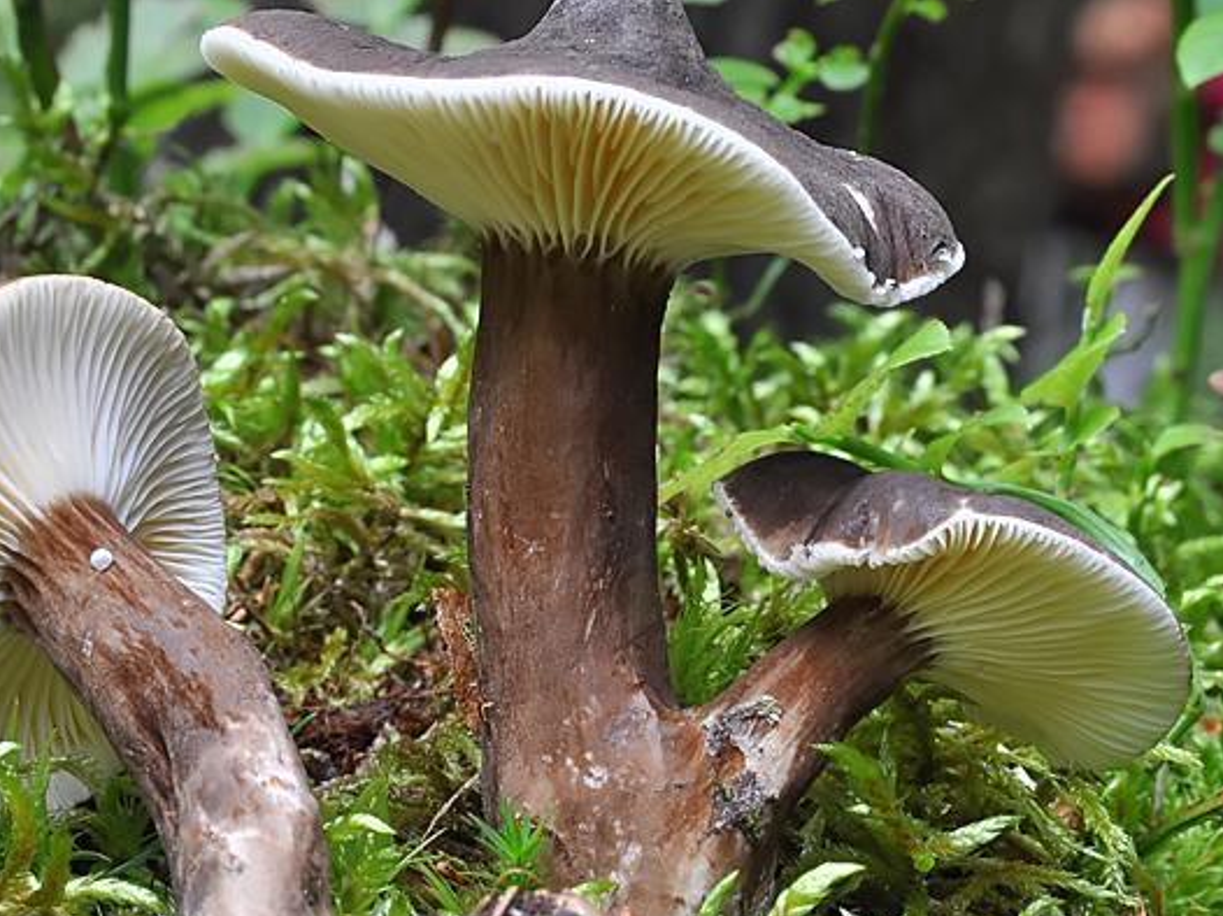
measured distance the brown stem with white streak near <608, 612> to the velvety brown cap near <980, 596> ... 1.3 inches
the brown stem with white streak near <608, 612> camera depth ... 6.2 inches
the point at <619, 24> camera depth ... 5.7 inches
